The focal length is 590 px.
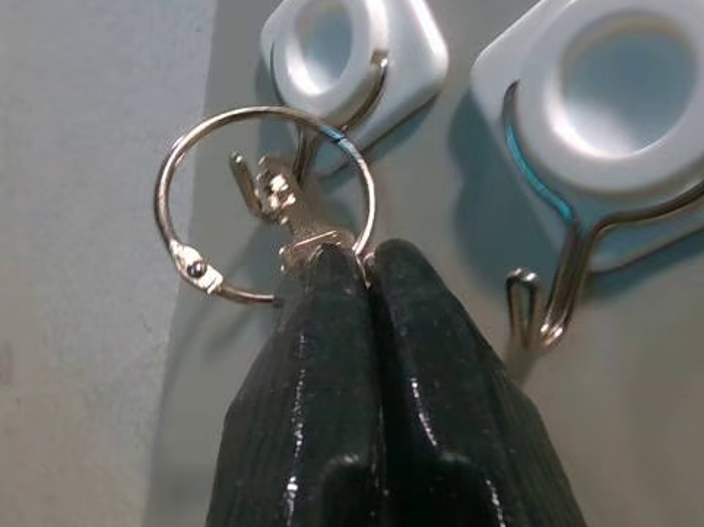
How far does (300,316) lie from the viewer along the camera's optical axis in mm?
74

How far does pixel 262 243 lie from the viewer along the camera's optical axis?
0.481 ft

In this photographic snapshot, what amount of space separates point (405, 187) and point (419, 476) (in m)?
0.068

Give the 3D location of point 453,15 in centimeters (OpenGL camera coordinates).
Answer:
(1.8, 4.5, -10.7)

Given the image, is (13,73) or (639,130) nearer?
(639,130)

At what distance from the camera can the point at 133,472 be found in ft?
0.681

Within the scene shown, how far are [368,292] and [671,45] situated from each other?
2.08 inches

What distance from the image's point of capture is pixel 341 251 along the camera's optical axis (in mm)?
103

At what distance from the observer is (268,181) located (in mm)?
132

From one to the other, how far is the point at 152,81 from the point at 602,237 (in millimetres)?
151

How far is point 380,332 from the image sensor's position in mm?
78

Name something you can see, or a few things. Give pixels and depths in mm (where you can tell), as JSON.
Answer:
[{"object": "key ring", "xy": [263, 224]}, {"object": "hook", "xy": [349, 51], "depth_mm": 119}]

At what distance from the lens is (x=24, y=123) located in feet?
0.881

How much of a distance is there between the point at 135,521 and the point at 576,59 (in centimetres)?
20.2

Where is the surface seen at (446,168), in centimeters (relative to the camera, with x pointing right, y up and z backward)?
(1.7, 1.8, -11.2)

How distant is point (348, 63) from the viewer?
0.384ft

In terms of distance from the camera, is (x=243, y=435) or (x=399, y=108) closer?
(x=243, y=435)

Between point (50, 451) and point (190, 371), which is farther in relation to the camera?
point (50, 451)
